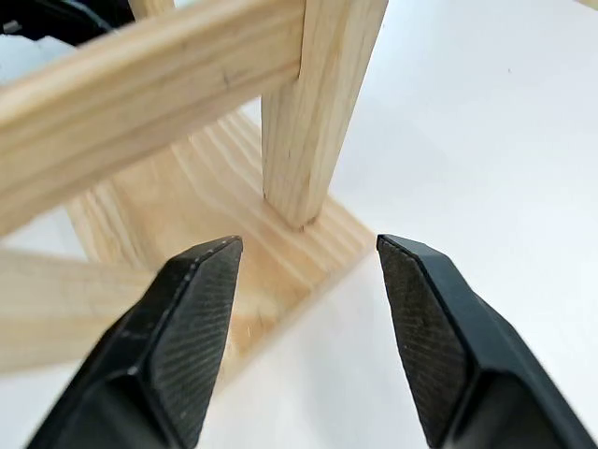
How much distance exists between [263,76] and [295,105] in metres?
0.02

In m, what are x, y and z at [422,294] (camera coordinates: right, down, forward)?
(0.027, 0.014, 0.066)

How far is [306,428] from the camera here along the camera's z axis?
0.427 feet

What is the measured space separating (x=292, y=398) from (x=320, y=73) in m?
0.14

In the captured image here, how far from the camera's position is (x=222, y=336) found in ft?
0.27

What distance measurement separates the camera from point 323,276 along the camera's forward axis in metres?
0.16

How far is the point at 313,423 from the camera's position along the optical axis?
13.1 cm

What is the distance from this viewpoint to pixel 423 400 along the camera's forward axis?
6.7 cm

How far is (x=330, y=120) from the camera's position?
11.0 cm

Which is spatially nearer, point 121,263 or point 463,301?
point 463,301

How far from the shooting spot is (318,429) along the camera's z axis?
0.423 ft

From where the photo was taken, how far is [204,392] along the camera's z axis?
0.230 ft

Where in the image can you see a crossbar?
(149, 90)

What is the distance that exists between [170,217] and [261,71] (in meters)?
0.13

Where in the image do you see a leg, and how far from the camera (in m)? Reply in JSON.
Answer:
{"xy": [312, 111], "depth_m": 0.107}

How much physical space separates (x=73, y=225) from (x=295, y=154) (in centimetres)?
18.1

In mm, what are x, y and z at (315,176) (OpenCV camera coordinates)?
(5, -28, 142)

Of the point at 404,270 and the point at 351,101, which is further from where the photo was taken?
the point at 351,101

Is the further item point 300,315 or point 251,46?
point 300,315
